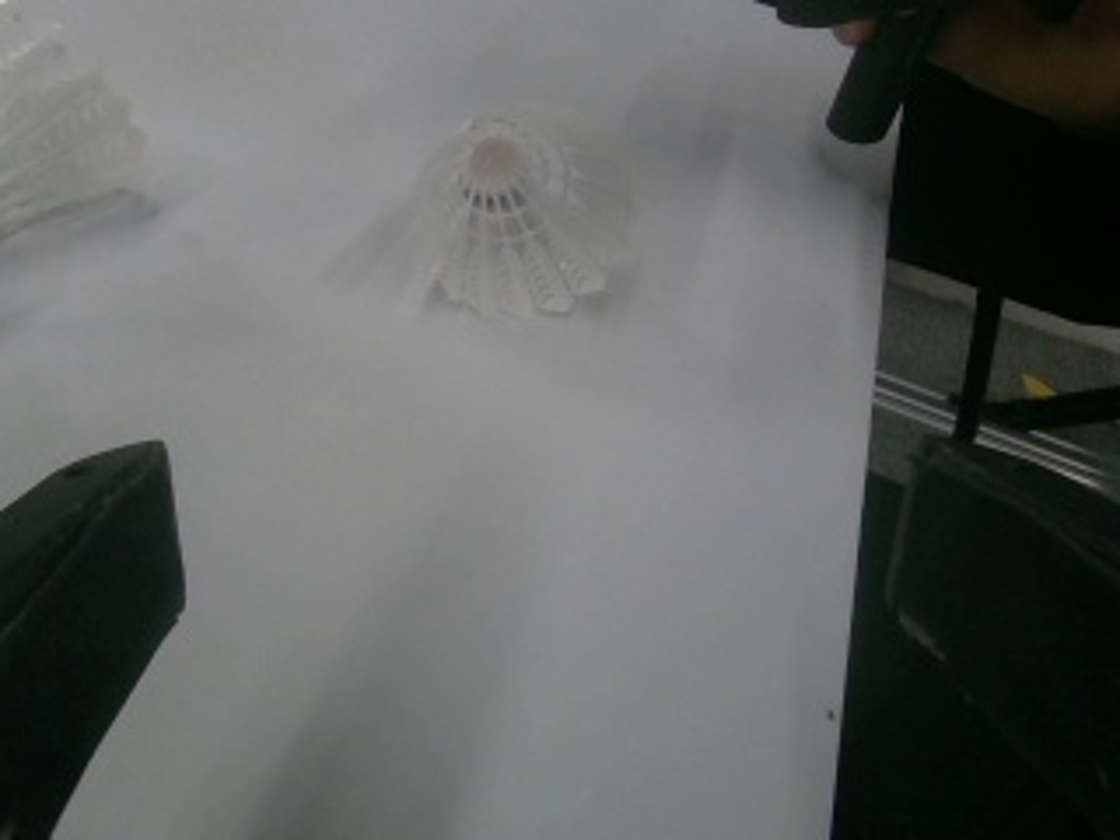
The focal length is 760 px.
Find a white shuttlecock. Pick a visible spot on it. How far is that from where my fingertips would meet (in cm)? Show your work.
Where the fingertips would meet: pixel (524, 470), depth ≈ 11.4 cm
White shuttlecock: pixel (523, 222), depth ≈ 25.4 cm
Ahead = object depth − fingertip depth = 25.4 − 11.4 = 14.0 cm
Right of the fingertips ≈ 1.2 cm
Down from the fingertips ≈ -7.4 cm
Distance = √(ahead² + right² + down²) = √(14.0² + 1.2² + (-7.4)²) = 15.9 cm
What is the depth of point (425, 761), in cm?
14.7
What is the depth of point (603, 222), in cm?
23.1
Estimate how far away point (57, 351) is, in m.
0.199
